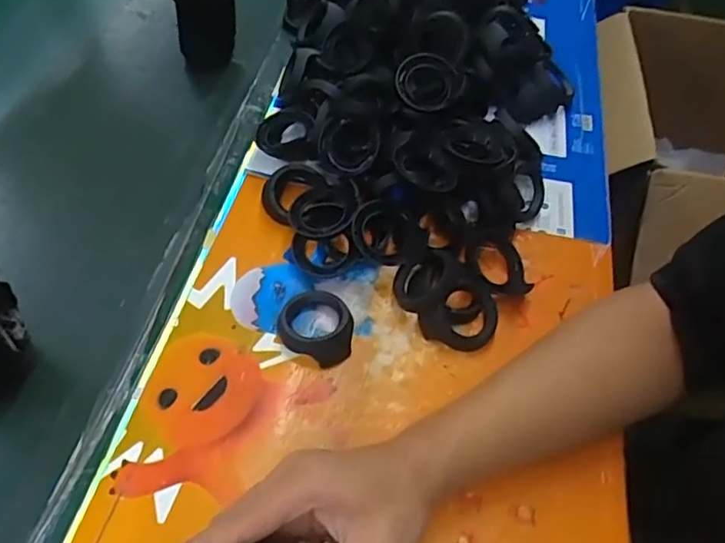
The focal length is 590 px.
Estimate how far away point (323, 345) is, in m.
0.478
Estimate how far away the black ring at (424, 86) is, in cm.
59.4
